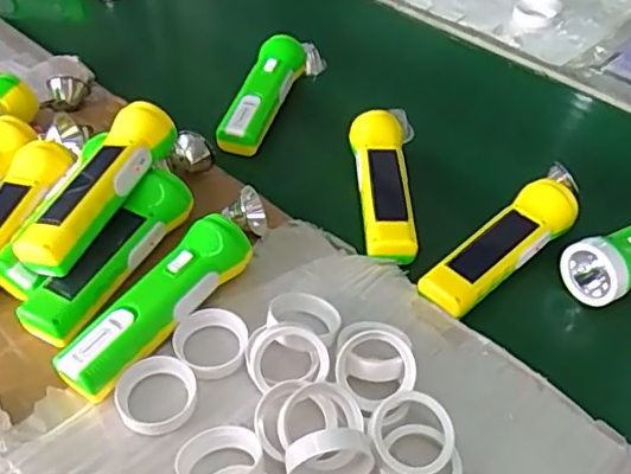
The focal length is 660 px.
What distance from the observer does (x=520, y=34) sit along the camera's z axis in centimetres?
76.9

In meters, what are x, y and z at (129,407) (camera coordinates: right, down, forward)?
(-0.125, 0.115, 0.447)

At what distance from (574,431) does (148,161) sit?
1.222 ft

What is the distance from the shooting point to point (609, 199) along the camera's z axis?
29.58 inches

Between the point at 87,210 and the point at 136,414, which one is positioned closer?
the point at 136,414

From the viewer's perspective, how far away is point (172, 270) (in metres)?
0.488

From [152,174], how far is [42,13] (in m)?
0.449

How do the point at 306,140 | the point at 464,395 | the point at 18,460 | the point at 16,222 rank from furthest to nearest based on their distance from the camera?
the point at 306,140 > the point at 16,222 > the point at 464,395 > the point at 18,460

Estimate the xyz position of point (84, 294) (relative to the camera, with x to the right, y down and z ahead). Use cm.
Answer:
(-16.7, 4.2, 48.1)

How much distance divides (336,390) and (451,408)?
84 mm

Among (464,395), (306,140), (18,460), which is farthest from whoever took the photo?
(306,140)

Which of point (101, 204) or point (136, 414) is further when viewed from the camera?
point (101, 204)

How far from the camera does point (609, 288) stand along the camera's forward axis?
0.507 m

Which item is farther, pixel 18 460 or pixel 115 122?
pixel 115 122

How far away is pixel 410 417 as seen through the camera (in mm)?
443

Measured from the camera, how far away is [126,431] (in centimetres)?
43.8

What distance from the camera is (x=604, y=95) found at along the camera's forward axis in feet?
2.313

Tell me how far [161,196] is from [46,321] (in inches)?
5.31

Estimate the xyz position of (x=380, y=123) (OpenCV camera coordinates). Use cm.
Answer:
(5.9, -10.3, 60.5)

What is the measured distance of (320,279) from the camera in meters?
0.533

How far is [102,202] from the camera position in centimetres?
49.7

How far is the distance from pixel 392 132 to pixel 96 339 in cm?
31.2

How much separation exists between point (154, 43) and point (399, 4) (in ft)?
1.621
